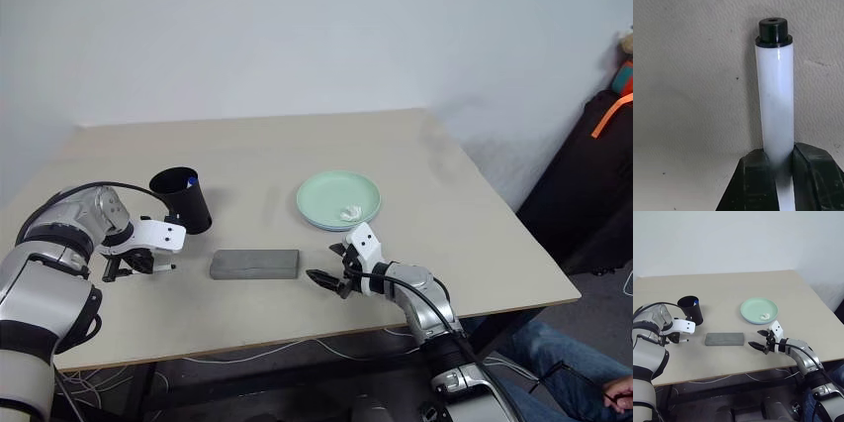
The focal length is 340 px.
(1) What's the depth to the white marker at [775, 93] in inches?
Solution: 3.5 inches, roughly.
(2) what depth is the spot at pixel [670, 195] at
Use inches.
Solution: 5.3 inches or so.
(3) Give me the range from the camera to the spot at pixel [722, 93]. Use inches.
Solution: Roughly 4.3 inches.
